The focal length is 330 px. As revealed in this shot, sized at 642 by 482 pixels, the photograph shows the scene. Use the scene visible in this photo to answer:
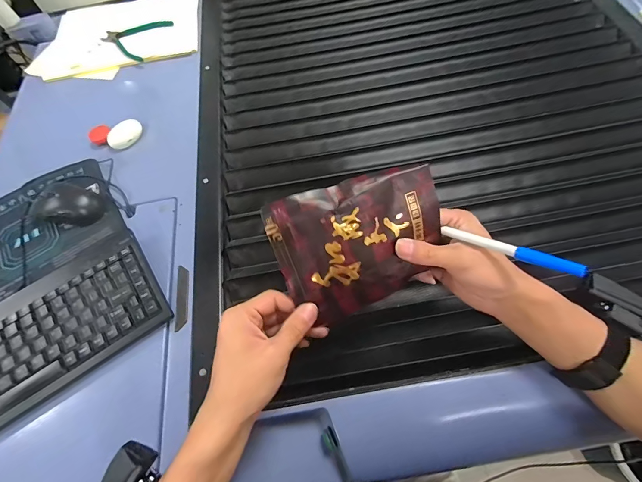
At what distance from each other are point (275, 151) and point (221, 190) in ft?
0.370

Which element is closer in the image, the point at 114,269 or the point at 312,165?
the point at 114,269

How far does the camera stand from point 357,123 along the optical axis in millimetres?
551

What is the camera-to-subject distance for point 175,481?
254 mm

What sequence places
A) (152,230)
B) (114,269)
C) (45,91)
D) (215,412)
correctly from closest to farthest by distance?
(215,412)
(114,269)
(152,230)
(45,91)

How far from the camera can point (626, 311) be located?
304 mm

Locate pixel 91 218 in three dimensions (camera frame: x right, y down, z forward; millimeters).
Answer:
(-340, -33, 490)

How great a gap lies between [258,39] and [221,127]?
250 millimetres

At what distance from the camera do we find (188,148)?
54.3 cm

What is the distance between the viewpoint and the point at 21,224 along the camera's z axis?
19.53 inches

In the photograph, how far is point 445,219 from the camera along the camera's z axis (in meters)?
0.327

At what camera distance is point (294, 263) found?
0.297 metres

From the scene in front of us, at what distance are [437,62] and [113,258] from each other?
0.603 m

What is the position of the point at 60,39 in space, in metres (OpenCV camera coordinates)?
(-0.553, -0.427, 0.702)

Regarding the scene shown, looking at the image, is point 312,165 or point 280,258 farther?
point 312,165

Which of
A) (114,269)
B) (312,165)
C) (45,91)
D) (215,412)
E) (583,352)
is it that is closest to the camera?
(215,412)

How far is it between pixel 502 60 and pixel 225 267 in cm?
58.6

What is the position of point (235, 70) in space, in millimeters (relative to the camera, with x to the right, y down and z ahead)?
(-164, -328, 635)

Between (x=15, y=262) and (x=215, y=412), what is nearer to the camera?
(x=215, y=412)

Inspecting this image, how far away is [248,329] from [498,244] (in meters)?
0.231

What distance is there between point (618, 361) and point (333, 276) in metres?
0.263

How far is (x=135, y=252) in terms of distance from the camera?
0.434 meters

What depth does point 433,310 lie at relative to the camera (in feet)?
1.334
